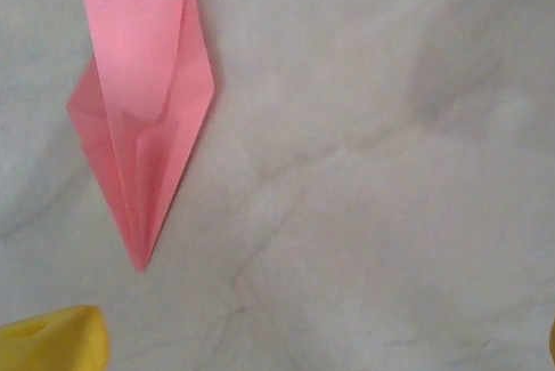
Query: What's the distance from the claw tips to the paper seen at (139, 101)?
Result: ~26.9 cm
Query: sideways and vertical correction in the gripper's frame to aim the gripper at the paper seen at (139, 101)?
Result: left: 13.1 cm, down: 3.0 cm
